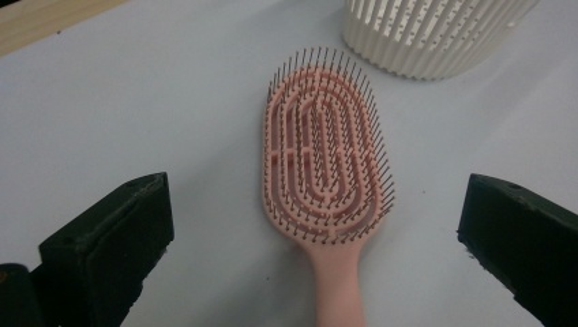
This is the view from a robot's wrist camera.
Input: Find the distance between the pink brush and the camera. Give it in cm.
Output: 17.5
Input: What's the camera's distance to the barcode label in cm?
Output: not found
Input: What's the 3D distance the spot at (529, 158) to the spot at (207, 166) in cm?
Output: 21.4
